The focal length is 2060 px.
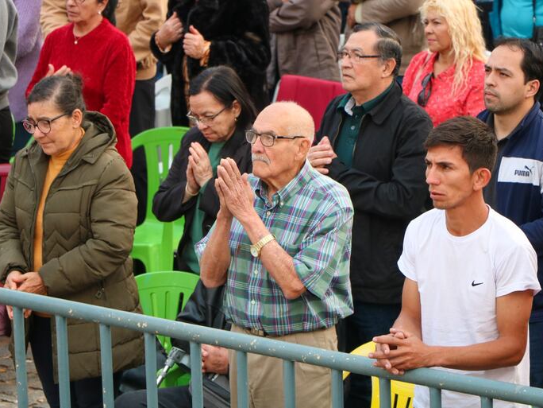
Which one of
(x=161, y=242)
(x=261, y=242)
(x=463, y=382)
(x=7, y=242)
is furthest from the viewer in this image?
(x=161, y=242)

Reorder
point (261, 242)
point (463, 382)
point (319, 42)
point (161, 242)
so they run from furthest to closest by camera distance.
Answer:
1. point (319, 42)
2. point (161, 242)
3. point (261, 242)
4. point (463, 382)

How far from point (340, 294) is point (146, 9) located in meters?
7.95

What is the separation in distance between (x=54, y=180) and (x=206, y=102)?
3.46 ft

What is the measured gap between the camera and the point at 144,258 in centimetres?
1301

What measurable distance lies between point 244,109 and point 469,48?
1.84 m

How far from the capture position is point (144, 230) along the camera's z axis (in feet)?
44.3

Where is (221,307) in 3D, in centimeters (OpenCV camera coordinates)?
(-22, 45, 901)

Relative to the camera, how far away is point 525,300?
6.86 m

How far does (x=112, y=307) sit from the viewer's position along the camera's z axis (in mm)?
9505

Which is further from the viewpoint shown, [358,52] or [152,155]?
[152,155]

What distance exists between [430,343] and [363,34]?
2945 millimetres

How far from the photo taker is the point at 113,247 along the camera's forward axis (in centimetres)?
924

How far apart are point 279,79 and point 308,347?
10734mm

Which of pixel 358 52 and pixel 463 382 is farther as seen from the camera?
pixel 358 52

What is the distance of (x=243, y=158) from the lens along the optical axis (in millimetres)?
10054

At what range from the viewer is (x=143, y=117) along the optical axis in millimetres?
15739

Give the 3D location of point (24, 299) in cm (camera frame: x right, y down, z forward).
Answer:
(-87, 34, 726)

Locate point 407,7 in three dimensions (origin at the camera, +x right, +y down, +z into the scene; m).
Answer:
(0.95, -1.36, 14.29)

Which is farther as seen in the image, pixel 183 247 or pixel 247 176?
pixel 183 247

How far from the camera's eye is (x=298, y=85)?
13.9 meters

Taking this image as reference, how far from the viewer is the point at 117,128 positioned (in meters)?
12.5

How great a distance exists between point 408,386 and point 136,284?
231 cm
